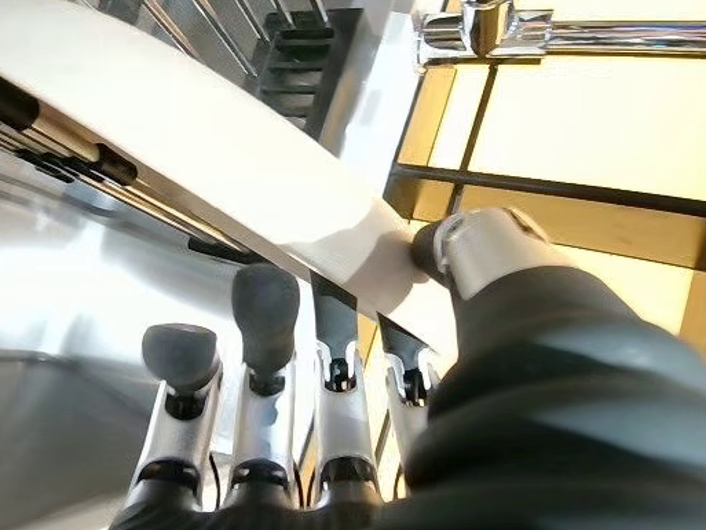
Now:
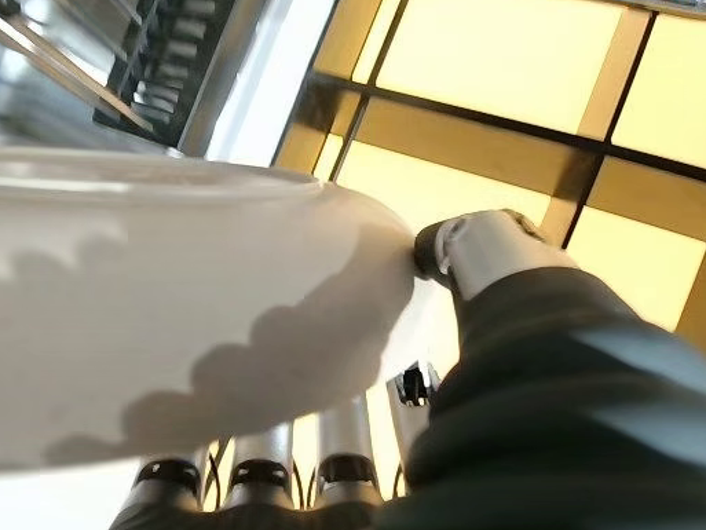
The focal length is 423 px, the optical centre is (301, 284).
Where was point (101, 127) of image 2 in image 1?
[195, 252]
